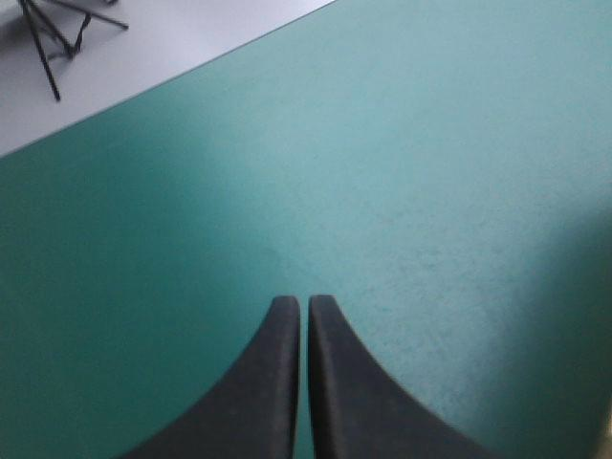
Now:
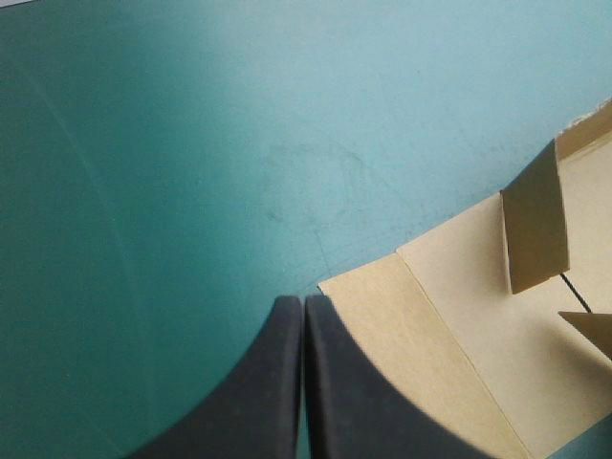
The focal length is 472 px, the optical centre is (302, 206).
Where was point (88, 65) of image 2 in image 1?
[19, 228]
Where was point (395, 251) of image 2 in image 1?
hidden
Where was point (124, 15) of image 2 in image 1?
[47, 174]
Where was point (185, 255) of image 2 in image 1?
[119, 396]
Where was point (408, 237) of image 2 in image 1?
hidden
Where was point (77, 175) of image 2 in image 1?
[16, 336]
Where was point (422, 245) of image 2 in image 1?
hidden
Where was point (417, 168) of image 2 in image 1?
[329, 256]
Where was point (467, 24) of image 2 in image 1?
[355, 106]
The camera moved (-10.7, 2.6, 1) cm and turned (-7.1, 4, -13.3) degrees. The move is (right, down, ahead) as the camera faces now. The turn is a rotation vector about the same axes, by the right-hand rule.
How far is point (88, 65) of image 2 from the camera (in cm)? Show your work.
Same point in image 1: (19, 228)
Lens distortion: small
Corrected for the turn = (19, 228) rotated by (7.1, -4, 13.3) degrees = (-21, 96)
Disparity in x = -21 − 88 = -109 px
Pixels from centre = -21 − 302 = -323 px
Depth = (focal length × move right − pixels from centre × move ahead) / disparity = (472 × (-10.7) − (-323) × 1) / (-109) = (-5050.4 − (-323)) / (-109) = -4727.4 / (-109) = 43.4 cm
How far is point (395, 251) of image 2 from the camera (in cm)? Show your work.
Same point in image 1: hidden, so can't triangulate
Estimated depth ≈ 37.8 cm
